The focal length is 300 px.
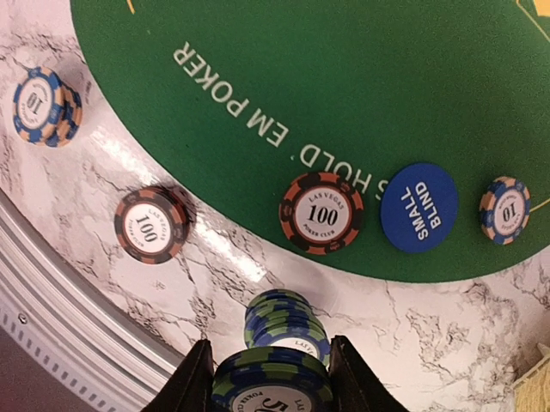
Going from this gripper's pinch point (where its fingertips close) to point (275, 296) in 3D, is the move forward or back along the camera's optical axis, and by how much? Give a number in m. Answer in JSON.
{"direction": "forward", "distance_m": 0.060}

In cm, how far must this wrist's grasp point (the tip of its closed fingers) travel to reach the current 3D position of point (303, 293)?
7.0

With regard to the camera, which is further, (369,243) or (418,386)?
(418,386)

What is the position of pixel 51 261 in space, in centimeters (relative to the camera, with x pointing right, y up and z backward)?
(-14.9, -3.9, -16.4)

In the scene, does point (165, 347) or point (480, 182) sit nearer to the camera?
point (480, 182)

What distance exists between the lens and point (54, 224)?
0.156 m

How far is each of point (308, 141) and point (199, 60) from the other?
67 mm

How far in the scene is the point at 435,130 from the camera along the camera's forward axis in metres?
0.137

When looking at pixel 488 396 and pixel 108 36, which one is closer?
pixel 108 36

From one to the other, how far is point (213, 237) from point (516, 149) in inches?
7.51

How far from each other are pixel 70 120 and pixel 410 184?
18.5cm

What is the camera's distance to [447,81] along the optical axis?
0.429 feet

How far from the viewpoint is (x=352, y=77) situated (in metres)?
0.133

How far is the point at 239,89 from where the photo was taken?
13.5 centimetres

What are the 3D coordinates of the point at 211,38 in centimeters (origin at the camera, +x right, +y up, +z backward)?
(-2.8, 8.2, -13.0)

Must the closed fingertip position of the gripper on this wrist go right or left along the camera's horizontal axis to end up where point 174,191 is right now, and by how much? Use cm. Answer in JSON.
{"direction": "left", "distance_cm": 5.0}

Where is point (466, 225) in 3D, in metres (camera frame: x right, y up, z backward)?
(0.117, -0.013, -0.148)

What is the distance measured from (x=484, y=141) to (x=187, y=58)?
0.553 feet

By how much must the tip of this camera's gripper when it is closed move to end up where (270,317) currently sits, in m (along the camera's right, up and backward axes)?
(0.000, -0.003, -0.043)

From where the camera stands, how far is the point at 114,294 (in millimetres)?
165

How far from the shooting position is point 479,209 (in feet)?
0.473

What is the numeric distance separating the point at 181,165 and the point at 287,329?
0.310ft

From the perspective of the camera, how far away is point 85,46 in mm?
130

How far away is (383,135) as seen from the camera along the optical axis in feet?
0.455

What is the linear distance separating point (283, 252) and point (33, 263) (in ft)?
0.586
